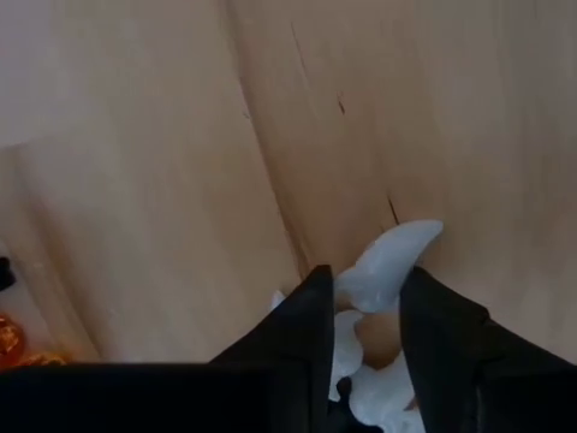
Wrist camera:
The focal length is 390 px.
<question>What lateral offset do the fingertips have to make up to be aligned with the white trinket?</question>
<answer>Right: 0.3 cm.</answer>
